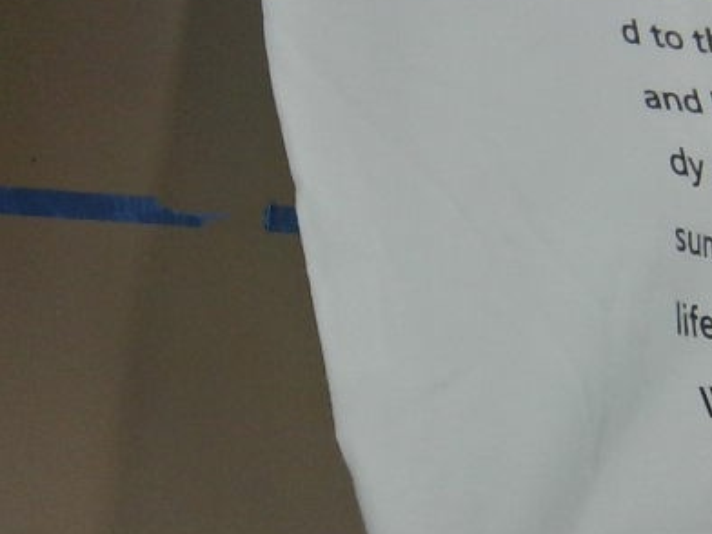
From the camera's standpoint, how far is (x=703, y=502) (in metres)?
0.212

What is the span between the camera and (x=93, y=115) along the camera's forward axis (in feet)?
0.968

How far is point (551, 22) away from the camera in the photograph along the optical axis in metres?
0.231

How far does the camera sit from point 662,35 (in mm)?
236

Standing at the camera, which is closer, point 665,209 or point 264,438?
point 665,209

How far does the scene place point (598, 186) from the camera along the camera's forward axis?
0.222 metres

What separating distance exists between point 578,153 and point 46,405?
208 millimetres

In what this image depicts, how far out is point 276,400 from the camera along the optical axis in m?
0.314

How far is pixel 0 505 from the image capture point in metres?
0.312

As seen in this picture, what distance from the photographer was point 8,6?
0.288m

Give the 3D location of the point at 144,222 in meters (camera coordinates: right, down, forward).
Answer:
(-0.074, -0.016, 0.299)

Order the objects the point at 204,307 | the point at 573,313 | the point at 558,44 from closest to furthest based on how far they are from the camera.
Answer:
the point at 573,313 < the point at 558,44 < the point at 204,307

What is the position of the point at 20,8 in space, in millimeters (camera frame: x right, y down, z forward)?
(-112, -87, 289)

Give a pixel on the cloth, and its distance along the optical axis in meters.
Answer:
(614, 313), 0.213 meters

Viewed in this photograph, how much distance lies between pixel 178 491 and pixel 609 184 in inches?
7.67

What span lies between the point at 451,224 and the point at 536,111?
0.041 metres

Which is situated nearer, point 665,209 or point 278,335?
point 665,209

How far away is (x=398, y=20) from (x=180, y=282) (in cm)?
12.9
